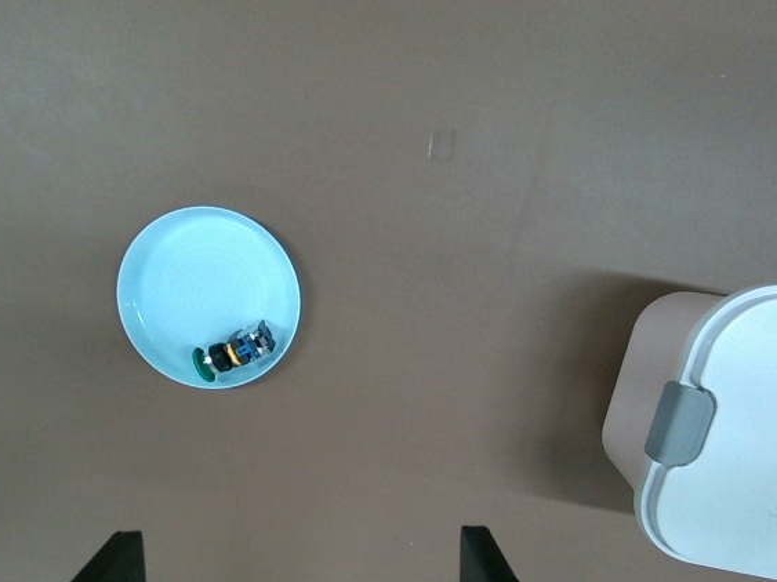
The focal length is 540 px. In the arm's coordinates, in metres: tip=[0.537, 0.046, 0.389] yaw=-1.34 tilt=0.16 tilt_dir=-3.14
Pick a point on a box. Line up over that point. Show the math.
Box: pixel (722, 457)
Going straight down, the gripper lands at: (343, 304)
Error right in the image ~ 0.296 m
Error up in the image ~ -0.095 m
Image right, in the arm's axes = (cos(yaw), sin(yaw)) = (cos(-1.34), sin(-1.34)) = (0.229, -0.973)
Image up, in the arm's axes = (-sin(yaw), cos(yaw)) = (0.973, 0.229)
Move = error right * image right + error up * image up = 0.296 * (0.229, -0.973) + (-0.095) * (0.973, 0.229) = (-0.025, -0.310) m
Target = tip + move = (0.537, 0.046) + (-0.025, -0.310) = (0.512, -0.264) m
Length of the move = sqrt((-0.025)**2 + (-0.310)**2) = 0.311 m
Lined up before the move (within 0.02 m)? 0.311 >= 0.02, so no
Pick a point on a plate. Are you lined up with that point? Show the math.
Plate: pixel (192, 284)
Going straight down, the gripper lands at: (343, 304)
Error right in the image ~ -0.153 m
Error up in the image ~ 0.024 m
Image right, in the arm's axes = (cos(yaw), sin(yaw)) = (cos(-1.34), sin(-1.34)) = (0.229, -0.973)
Image up, in the arm's axes = (-sin(yaw), cos(yaw)) = (0.973, 0.229)
Move = error right * image right + error up * image up = -0.153 * (0.229, -0.973) + 0.024 * (0.973, 0.229) = (-0.012, 0.154) m
Target = tip + move = (0.537, 0.046) + (-0.012, 0.154) = (0.525, 0.200) m
Length of the move = sqrt((-0.012)**2 + 0.154**2) = 0.154 m
Lined up (within 0.02 m)? 0.154 >= 0.02, so no
